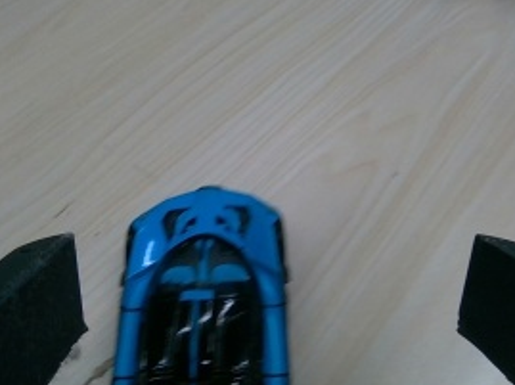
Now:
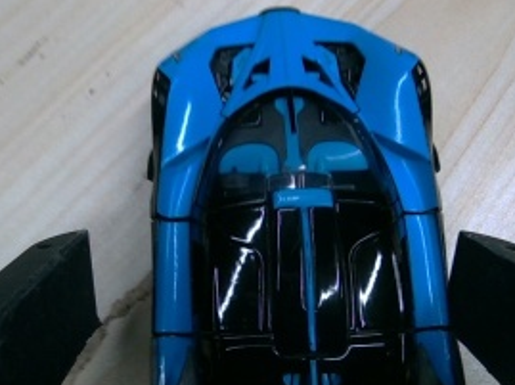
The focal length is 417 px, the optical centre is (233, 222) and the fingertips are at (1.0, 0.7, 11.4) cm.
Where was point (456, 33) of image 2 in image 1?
[326, 196]
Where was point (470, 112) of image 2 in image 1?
[331, 246]
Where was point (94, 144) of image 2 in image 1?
[95, 266]
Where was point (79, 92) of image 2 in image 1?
[89, 234]
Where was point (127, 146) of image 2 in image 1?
[115, 268]
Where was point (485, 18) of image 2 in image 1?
[345, 186]
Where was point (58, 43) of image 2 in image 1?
[79, 204]
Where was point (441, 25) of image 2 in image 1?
[317, 191]
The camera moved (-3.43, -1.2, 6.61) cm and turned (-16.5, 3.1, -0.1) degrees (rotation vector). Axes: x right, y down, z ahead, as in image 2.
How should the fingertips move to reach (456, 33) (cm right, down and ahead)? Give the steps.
Same point in image 1: (326, 196)
Lens distortion: small
With the camera's turn undone = (326, 196) rotated by (16.5, -3.1, 0.1) degrees = (308, 71)
Disparity in x = 308 − 456 = -148 px
Pixels from centre = 308 − 233 = 75 px
Depth = (focal length × move right − pixels from centre × move ahead) / disparity = (417 × (-3.43) − 75 × 6.61) / (-148) = (-1430.31 − 495.75) / (-148) = -1926.06 / (-148) = 13.0 cm
Right of the camera = (x − centre x) × depth / focal length = (456 − 233) × 13.0 / 417 = 7.0 cm
Down from the camera = (y − centre y) × depth / focal length = (33 − 222) × 13.0 / 417 = -5.9 cm
Offset = (right, down, depth) − fingertips = (7.0, -5.9, 13.0) − (1.0, 0.7, 11.4) = (6.0, -6.6, 1.6) cm
Would closing now pinch that exact spot? no
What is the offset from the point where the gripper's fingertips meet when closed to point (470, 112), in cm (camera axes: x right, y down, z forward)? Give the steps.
Same point in image 1: (331, 246)
Lens distortion: small
With the camera's turn undone = (331, 246) rotated by (16.5, -3.1, 0.1) degrees = (310, 125)
Disparity in x = 310 − 470 = -160 px
Pixels from centre = 310 − 233 = 77 px
Depth = (focal length × move right − pixels from centre × move ahead) / disparity = (417 × (-3.43) − 77 × 6.61) / (-160) = (-1430.31 − 508.97) / (-160) = -1939.28 / (-160) = 12.1 cm
Right of the camera = (x − centre x) × depth / focal length = (470 − 233) × 12.1 / 417 = 6.9 cm
Down from the camera = (y − centre y) × depth / focal length = (112 − 222) × 12.1 / 417 = -3.2 cm
Offset = (right, down, depth) − fingertips = (6.9, -3.2, 12.1) − (1.0, 0.7, 11.4) = (5.9, -3.9, 0.7) cm
Would closing now pinch that exact spot? no
